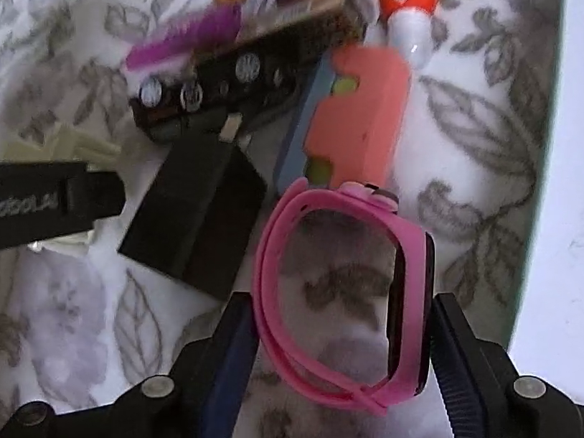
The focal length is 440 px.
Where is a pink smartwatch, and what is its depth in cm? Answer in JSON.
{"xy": [411, 289], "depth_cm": 10.7}
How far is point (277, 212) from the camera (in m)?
0.123
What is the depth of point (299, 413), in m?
0.141
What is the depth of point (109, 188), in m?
0.158
